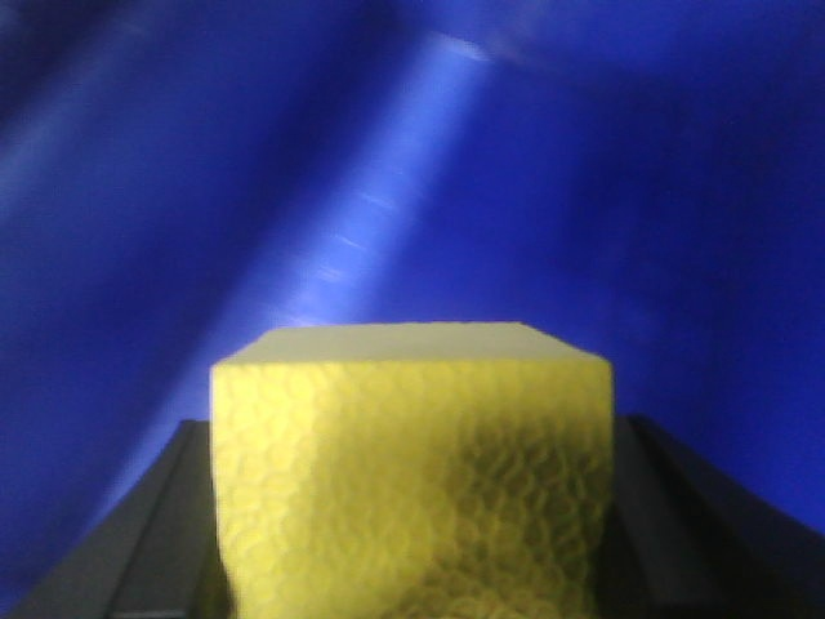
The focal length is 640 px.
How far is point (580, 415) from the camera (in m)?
0.084
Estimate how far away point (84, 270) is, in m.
0.293
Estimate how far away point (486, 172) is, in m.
0.446
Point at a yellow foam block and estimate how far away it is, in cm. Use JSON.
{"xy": [410, 471], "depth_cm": 8.2}
